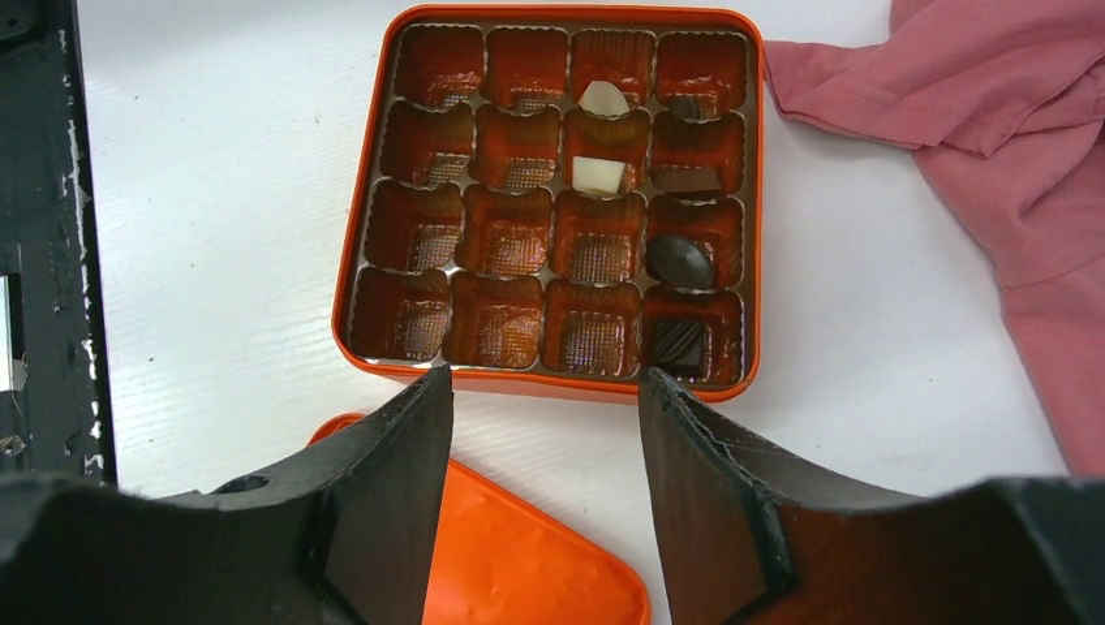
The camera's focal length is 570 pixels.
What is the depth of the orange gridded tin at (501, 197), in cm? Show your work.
Actual size ≈ 18.5 cm
Edge pixels: (355, 193), (760, 206)
Size in the image = √((760 − 355)² + (206 − 193)²) = 405 px
Depth = focal length × actual size ÷ size in the image = 570 × 18.5 ÷ 405 = 26.0 cm
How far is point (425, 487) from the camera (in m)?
0.12
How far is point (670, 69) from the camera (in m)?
0.29
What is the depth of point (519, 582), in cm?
26.4
